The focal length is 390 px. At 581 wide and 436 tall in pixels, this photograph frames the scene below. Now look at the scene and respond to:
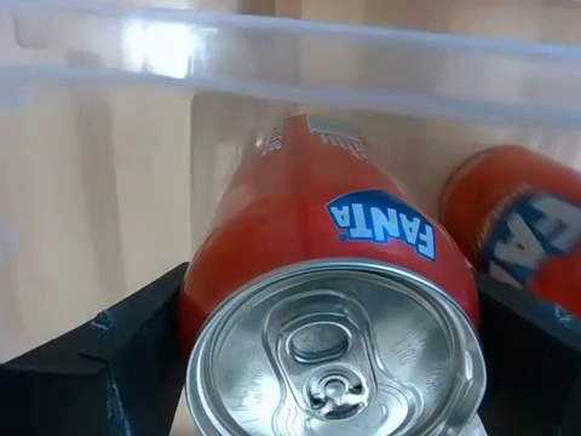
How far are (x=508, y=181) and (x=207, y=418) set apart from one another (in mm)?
165

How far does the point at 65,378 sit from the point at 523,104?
0.243 meters

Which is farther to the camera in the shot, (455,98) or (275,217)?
(455,98)

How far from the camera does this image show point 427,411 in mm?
76

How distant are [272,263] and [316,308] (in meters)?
0.011

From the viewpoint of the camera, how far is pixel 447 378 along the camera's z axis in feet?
0.242

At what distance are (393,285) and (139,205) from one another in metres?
0.199

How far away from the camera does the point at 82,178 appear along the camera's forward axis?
0.228 meters

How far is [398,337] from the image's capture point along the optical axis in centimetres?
7.2

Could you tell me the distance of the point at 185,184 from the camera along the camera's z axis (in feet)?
0.753

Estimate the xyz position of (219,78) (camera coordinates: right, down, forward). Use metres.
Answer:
(-0.038, -0.074, 0.208)

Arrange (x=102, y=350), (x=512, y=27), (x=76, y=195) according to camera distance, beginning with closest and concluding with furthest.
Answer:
(x=102, y=350), (x=512, y=27), (x=76, y=195)

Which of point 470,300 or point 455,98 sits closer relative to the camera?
point 470,300

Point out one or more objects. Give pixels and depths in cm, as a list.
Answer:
- red Fanta can (327, 315): 7.0 cm

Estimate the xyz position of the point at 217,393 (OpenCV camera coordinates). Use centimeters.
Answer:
(-1.4, 3.3, 7.3)

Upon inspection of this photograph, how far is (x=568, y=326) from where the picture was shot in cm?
7.1

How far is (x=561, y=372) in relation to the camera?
0.217 feet

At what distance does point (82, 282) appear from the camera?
0.253m
